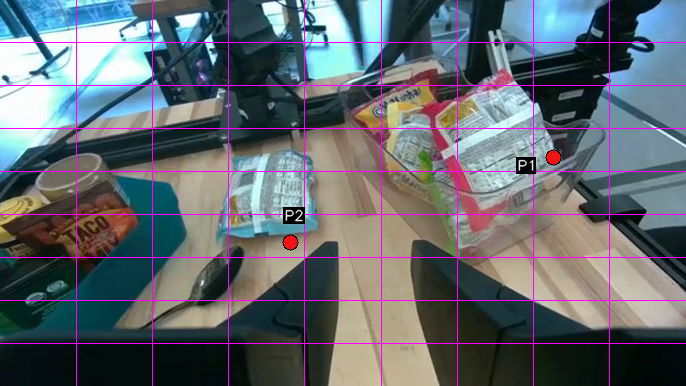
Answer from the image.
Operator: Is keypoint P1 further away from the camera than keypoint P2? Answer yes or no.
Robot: No
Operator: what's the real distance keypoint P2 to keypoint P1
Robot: 27.9 centimetres
